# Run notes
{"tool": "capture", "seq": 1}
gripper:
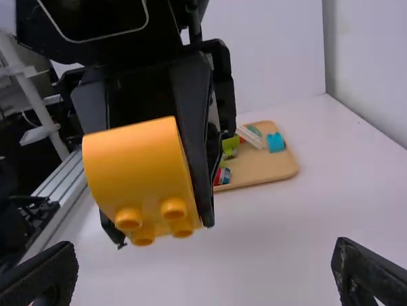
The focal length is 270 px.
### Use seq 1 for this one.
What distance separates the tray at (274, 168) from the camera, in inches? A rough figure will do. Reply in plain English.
Maybe 21 inches.

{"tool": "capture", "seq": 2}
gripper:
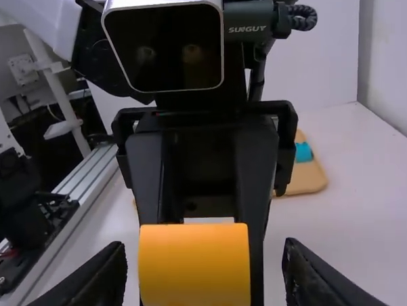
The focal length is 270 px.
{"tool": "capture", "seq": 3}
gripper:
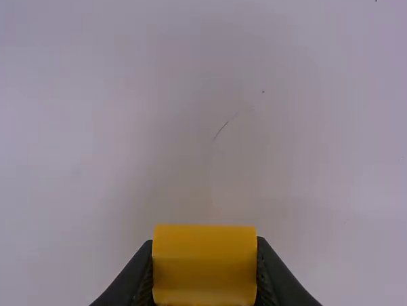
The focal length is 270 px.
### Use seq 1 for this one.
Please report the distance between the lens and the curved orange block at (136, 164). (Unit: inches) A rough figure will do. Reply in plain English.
Maybe 3 inches.

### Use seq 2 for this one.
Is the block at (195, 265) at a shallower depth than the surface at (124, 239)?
yes

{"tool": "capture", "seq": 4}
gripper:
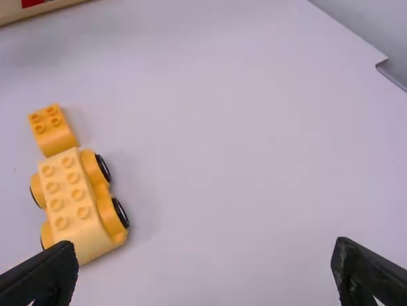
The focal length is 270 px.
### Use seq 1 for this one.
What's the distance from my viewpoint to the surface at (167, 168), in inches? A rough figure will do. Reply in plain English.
Estimated at 3 inches.

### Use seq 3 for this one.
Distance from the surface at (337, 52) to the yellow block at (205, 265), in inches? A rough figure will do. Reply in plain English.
It comes to 4 inches.

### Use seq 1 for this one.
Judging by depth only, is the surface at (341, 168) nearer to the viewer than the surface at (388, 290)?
no

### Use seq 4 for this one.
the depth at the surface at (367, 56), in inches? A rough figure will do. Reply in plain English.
About 13 inches.

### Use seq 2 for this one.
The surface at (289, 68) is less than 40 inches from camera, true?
yes

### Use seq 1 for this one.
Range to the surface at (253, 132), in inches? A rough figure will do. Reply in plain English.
25 inches, roughly.

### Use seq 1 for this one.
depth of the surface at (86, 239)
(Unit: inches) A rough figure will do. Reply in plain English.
I'd say 19 inches.

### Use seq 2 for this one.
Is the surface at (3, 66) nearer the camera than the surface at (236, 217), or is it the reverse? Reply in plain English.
It's the surface at (236, 217).

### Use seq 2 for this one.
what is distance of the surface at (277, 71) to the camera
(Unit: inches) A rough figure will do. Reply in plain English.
Estimated at 30 inches.

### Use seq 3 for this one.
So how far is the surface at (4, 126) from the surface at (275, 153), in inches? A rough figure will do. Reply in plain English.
About 5 inches.

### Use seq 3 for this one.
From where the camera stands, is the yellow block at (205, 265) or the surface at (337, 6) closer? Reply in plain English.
the yellow block at (205, 265)

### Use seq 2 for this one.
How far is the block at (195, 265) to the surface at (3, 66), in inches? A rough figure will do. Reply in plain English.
They're about 51 inches apart.

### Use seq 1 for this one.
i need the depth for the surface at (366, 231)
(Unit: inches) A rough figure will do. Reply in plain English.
Somewhere near 14 inches.

